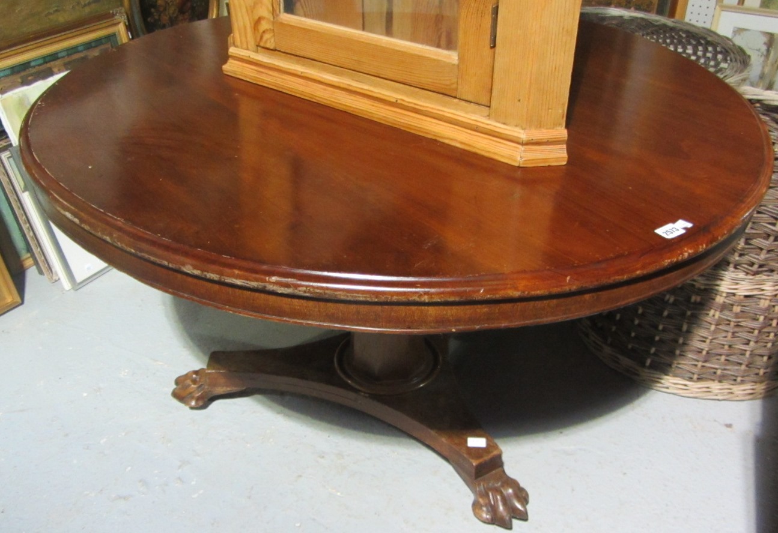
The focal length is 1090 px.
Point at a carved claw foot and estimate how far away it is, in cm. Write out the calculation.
Location: (500, 499)
Edge pixels: (476, 479), (526, 519)
Apparent size = √((526 − 476)² + (519 − 479)²) = 64 px
True size ≈ 9.0 cm
Distance = focal length × true size / apparent size = 1090 × 9.0 / 64 = 153.3 cm
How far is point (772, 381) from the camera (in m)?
1.73
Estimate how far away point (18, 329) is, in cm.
190.7
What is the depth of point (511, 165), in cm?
128.7
